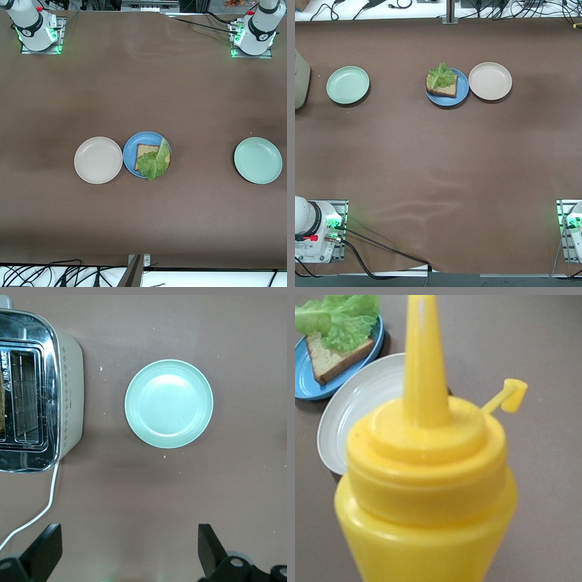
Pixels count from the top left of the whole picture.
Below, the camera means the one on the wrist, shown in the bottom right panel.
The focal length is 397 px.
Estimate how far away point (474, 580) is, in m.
0.10
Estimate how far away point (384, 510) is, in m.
0.08
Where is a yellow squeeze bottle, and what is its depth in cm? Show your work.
Position in the image: (426, 522)
Edge pixels: (347, 467), (506, 529)
Span in the image = √((506 − 347)² + (529 − 467)²) = 171 px
True span ≈ 3.9 cm
Depth = focal length × true span ÷ span in the image = 397 × 3.9 ÷ 171 = 9.1 cm
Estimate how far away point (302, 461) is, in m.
0.58
